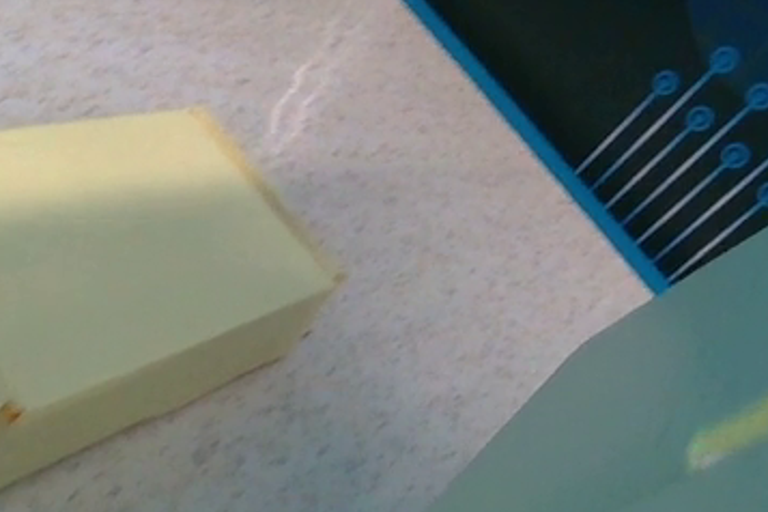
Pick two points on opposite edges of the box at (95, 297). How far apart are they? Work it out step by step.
Real size ≈ 10.9 cm
Edges: (13, 129), (153, 415)
Size in the image = √((153 - 13)² + (415 - 129)²) = 318 px
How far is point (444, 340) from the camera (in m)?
0.42
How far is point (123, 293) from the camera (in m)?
0.27
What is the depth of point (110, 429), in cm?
27.2
